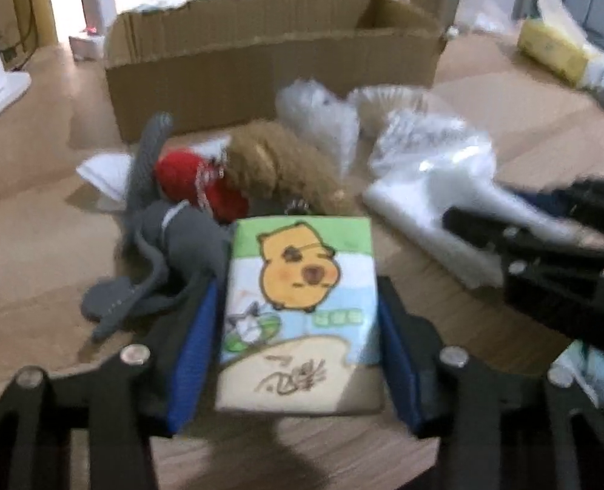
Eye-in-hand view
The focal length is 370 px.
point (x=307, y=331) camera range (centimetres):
10
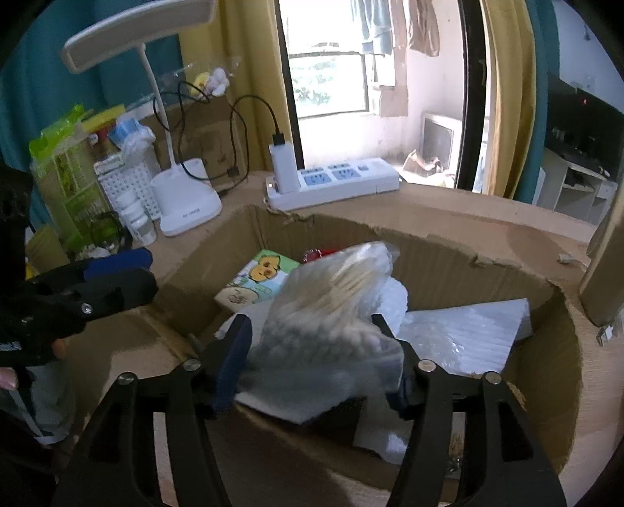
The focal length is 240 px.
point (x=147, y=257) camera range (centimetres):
15
